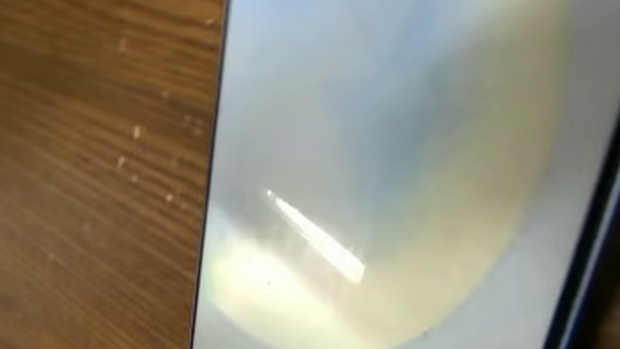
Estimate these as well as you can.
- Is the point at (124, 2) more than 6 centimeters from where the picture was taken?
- yes
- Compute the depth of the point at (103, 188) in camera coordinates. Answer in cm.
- 15.5 centimeters, roughly.
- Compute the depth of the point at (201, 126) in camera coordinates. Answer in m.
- 0.132 meters, roughly.
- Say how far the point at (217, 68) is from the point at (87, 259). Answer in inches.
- I get 3.0 inches.
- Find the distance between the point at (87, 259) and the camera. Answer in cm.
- 16.4 centimeters from the camera.
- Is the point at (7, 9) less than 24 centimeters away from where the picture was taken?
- yes
